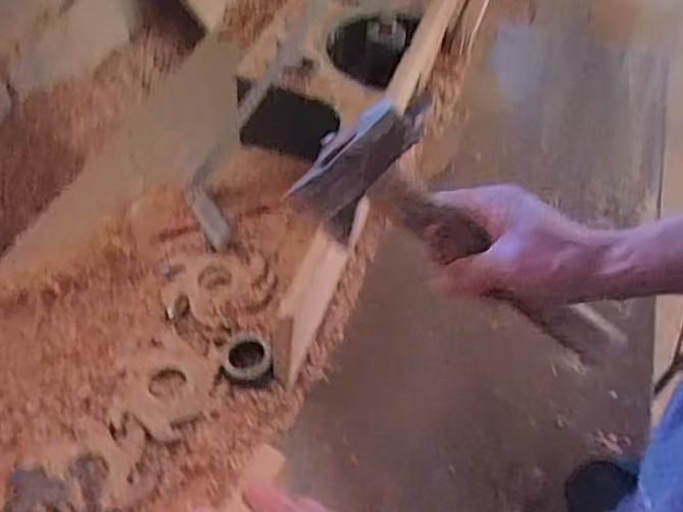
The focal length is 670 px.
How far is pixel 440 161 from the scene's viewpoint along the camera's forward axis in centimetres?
87.1

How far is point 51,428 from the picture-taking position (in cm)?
58.9

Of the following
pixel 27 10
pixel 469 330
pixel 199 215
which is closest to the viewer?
pixel 469 330

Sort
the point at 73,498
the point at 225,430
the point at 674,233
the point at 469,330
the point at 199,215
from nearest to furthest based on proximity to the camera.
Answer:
1. the point at 674,233
2. the point at 73,498
3. the point at 225,430
4. the point at 469,330
5. the point at 199,215

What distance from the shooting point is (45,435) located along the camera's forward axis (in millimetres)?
585

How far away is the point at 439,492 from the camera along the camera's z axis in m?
0.599

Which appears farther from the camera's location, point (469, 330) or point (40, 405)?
point (469, 330)

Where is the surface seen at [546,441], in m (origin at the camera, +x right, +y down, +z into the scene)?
(0.193, 0.175, 0.639)

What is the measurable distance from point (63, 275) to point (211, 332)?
17.1 centimetres

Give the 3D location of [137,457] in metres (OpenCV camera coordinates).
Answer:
(-0.179, 0.177, 0.579)

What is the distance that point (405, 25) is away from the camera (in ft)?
2.726

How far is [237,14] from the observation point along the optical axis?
3.373 ft

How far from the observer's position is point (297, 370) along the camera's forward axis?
63.2cm

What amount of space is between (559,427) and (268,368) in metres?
0.285

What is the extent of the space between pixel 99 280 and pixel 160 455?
0.208 metres

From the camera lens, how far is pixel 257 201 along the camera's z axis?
0.787m

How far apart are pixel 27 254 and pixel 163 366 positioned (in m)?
0.207

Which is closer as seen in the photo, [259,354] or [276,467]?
[276,467]

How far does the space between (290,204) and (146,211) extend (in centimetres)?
16.7

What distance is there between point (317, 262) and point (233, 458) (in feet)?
0.625

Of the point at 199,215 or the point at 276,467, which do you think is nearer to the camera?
the point at 276,467

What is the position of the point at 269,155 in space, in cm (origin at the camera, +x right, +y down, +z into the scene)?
(-9.2, -12.8, 84.8)

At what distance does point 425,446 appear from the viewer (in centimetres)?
62.9
